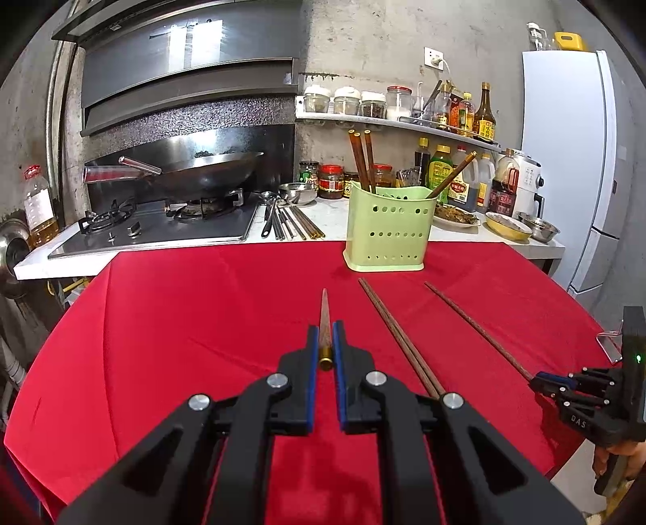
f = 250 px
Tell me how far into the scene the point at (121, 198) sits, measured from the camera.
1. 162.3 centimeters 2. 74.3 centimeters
2
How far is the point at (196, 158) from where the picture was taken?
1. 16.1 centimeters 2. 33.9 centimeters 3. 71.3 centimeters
3
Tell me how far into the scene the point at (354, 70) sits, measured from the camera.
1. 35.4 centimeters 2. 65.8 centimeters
2
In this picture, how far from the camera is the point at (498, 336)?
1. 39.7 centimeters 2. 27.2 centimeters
2
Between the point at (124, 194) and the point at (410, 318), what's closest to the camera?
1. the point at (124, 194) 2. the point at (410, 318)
2
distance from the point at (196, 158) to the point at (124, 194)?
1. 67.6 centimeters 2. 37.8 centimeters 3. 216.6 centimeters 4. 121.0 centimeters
2
